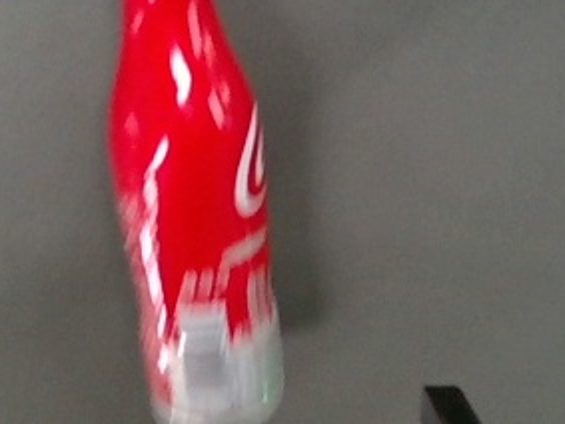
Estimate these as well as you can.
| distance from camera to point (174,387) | 27.3 cm |
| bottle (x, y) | (192,255) |
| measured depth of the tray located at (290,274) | not found |
